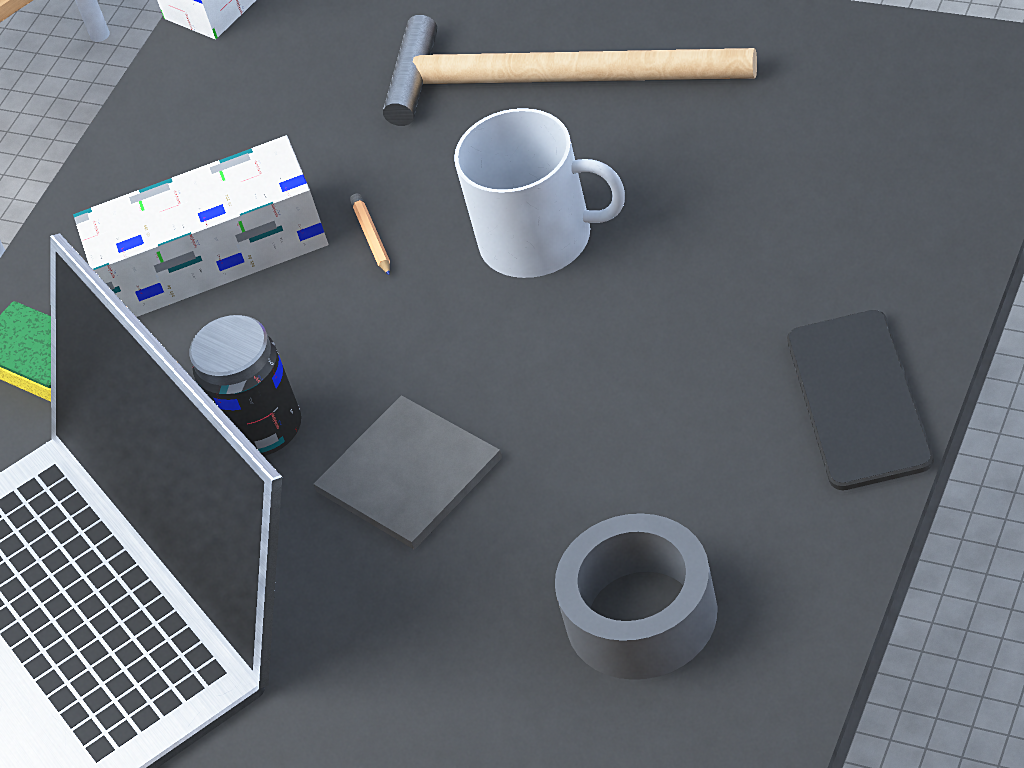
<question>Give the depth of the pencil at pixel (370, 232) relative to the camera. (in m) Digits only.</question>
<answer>2.11</answer>
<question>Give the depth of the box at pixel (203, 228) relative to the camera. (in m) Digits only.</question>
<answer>2.06</answer>
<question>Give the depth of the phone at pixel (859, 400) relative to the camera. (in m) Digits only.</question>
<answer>1.90</answer>
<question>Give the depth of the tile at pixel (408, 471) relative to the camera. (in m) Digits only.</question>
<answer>1.93</answer>
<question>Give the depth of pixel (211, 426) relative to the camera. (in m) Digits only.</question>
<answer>1.76</answer>
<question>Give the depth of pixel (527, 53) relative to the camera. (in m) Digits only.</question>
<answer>2.19</answer>
